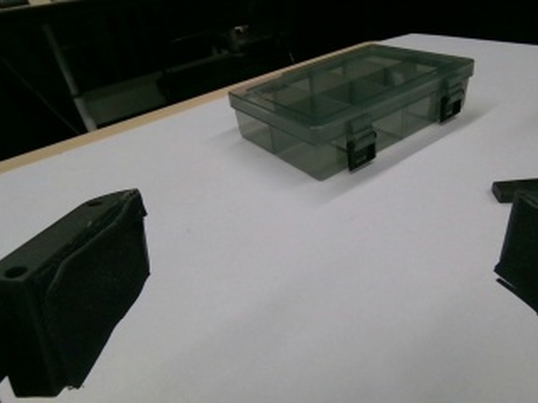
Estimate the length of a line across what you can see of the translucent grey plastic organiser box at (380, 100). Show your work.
Actual span ~ 21.5 cm
Endpoints: (254, 142), (472, 70)
Apparent span = sqrt((472 - 254)**2 + (142 - 70)**2) = 230 px
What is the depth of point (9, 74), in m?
1.384
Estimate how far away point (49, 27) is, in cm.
133.8
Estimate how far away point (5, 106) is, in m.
1.280
